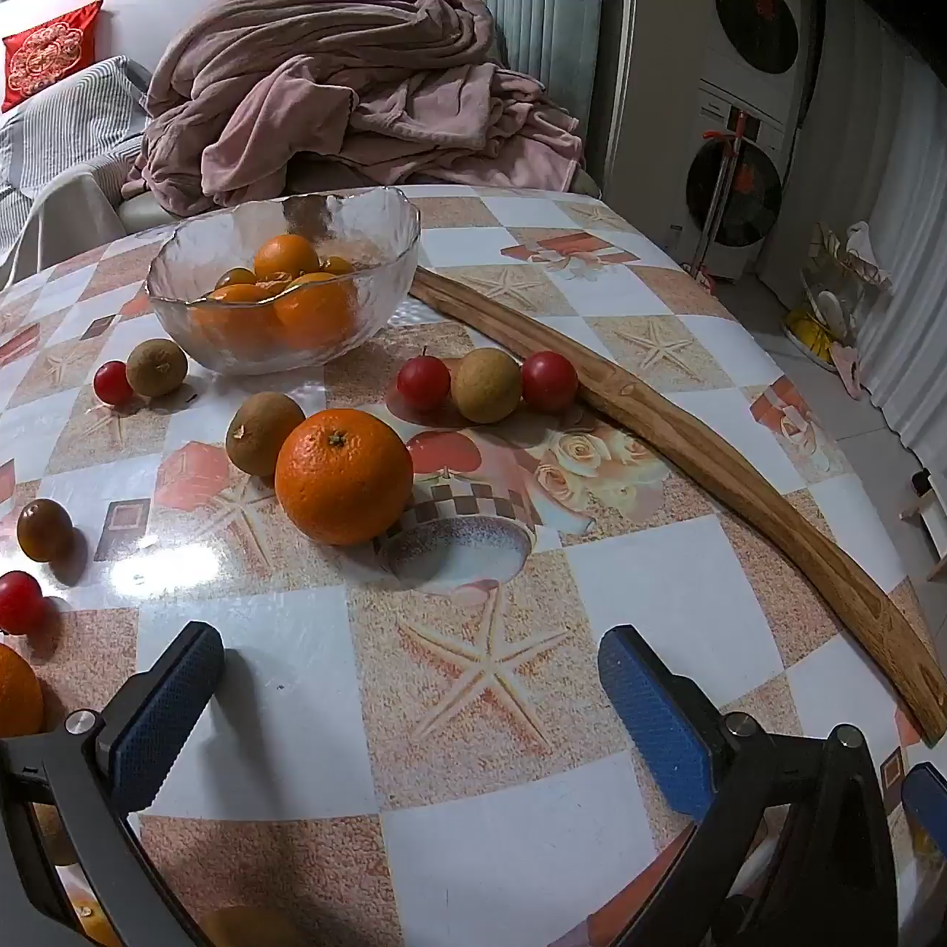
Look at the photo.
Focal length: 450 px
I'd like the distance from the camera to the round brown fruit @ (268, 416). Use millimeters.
134 millimeters or so.
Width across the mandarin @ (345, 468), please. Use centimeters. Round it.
Best guess: 4 centimeters.
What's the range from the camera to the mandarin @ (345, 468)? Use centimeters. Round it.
Somewhere near 11 centimeters.
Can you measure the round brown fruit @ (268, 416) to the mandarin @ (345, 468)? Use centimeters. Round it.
approx 4 centimeters
